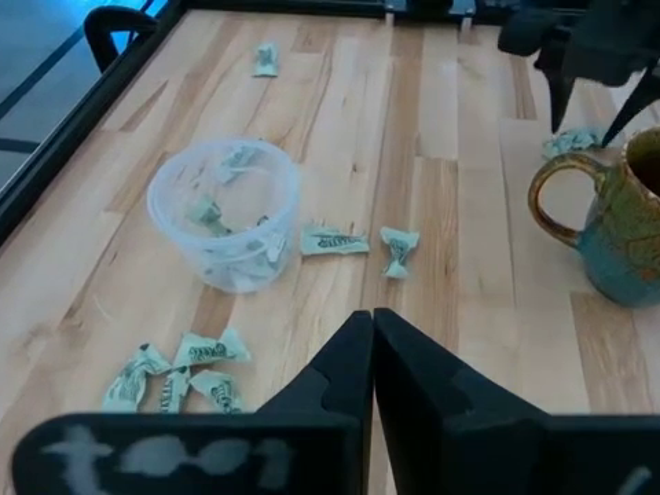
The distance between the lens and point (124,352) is 328 mm.
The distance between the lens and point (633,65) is 311 mm.
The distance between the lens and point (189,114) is 510 mm.
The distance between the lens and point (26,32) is 2446 mm.
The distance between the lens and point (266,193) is 383 mm.
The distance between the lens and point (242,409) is 298 mm.
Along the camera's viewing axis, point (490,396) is 63 mm out.
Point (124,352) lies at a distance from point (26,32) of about 2887 mm.
